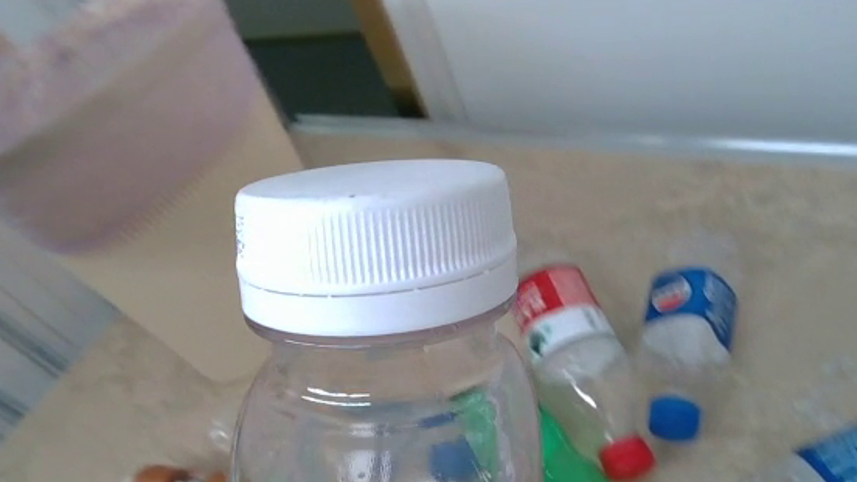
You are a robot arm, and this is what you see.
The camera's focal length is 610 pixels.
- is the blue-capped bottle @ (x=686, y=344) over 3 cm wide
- yes
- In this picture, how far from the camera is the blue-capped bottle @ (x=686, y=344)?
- roughly 39.6 cm
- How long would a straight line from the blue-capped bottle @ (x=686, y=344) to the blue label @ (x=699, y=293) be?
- roughly 3.8 cm
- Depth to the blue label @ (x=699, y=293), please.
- roughly 40.8 cm
